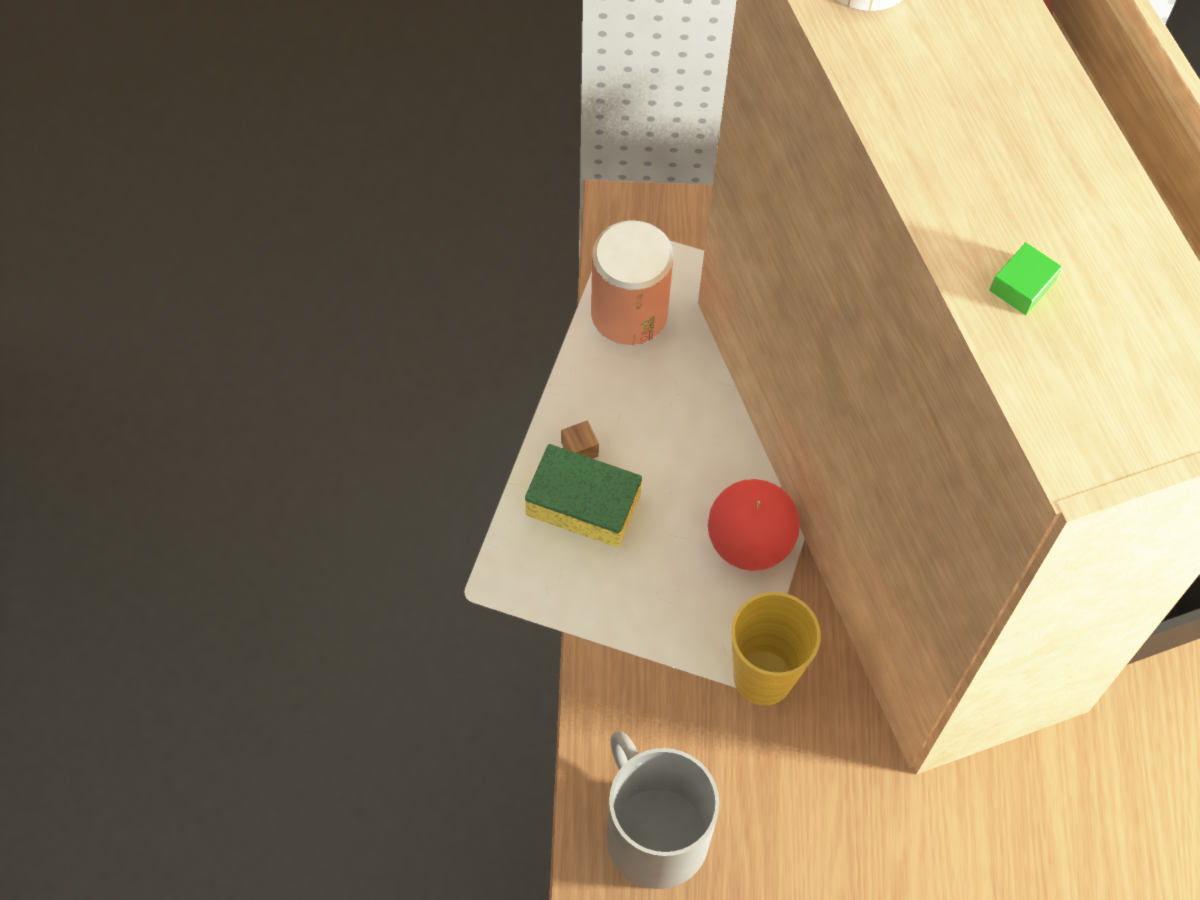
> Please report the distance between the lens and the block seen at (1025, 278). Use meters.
1.17 m
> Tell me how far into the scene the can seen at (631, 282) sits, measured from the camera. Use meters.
1.67 m
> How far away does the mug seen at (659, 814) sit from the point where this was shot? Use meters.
1.56 m
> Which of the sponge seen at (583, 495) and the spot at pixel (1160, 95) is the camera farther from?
The sponge seen at (583, 495)
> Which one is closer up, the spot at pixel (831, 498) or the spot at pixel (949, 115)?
The spot at pixel (949, 115)
